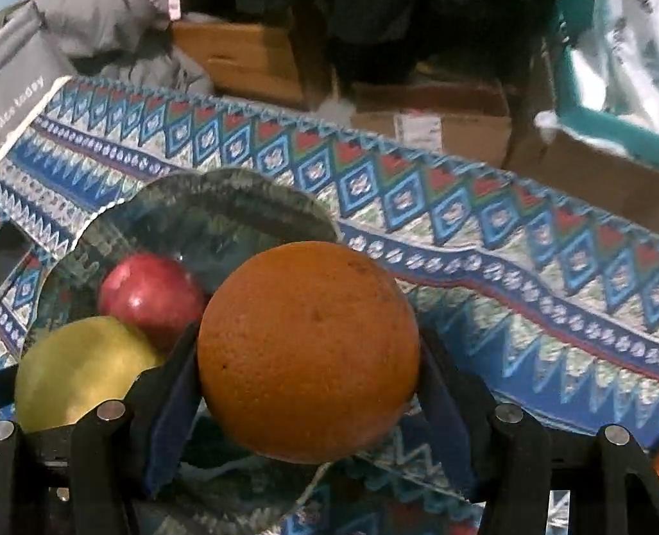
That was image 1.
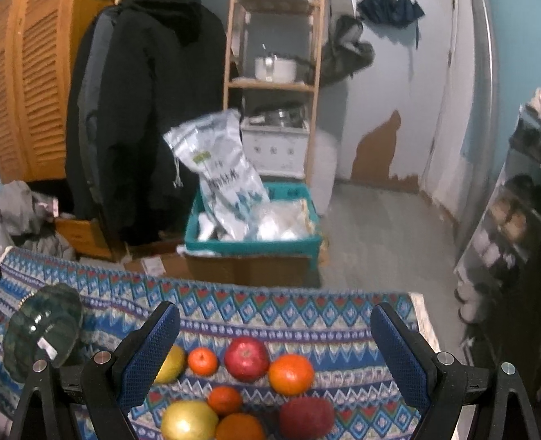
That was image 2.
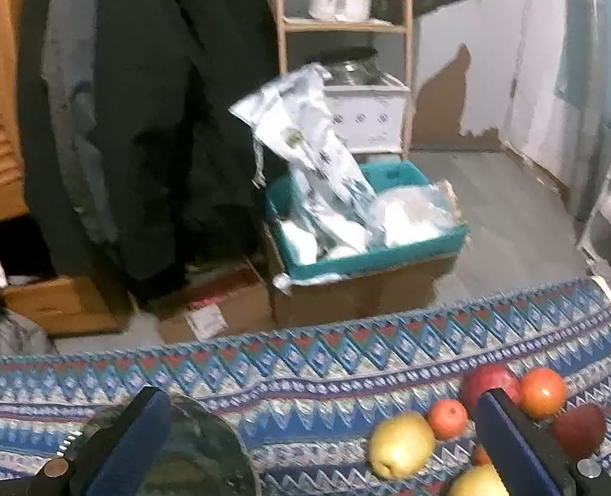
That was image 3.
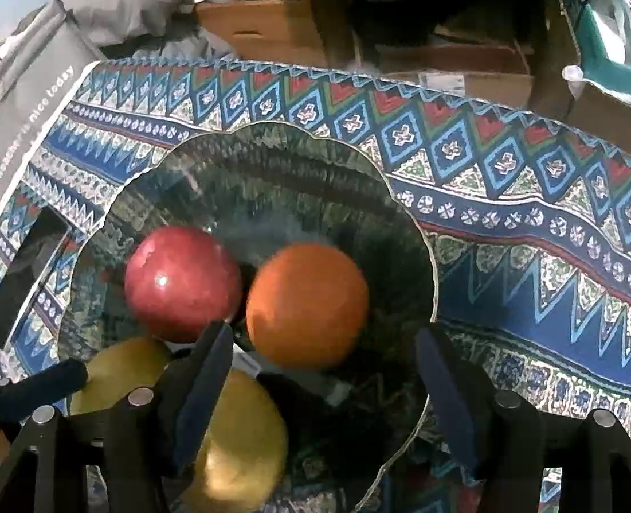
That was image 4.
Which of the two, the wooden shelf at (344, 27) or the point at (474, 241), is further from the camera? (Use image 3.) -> point at (474, 241)
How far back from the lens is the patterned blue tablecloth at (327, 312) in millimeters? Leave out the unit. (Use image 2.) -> 416
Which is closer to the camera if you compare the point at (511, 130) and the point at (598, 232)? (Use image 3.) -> point at (598, 232)
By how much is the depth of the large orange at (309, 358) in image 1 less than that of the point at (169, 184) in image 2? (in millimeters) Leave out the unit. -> 625
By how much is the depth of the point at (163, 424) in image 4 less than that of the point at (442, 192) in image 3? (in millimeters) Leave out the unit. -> 550
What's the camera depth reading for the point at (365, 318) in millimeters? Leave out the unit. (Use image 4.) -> 171
